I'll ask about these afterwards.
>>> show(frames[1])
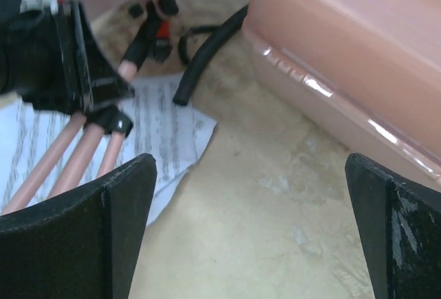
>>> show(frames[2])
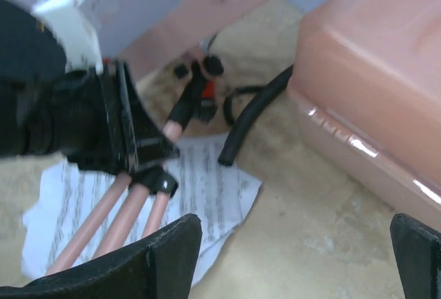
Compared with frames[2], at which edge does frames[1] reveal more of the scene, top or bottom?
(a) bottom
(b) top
(a) bottom
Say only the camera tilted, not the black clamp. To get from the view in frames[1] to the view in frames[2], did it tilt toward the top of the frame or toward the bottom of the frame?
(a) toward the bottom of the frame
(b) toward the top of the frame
(b) toward the top of the frame
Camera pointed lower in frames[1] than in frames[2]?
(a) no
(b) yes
(b) yes
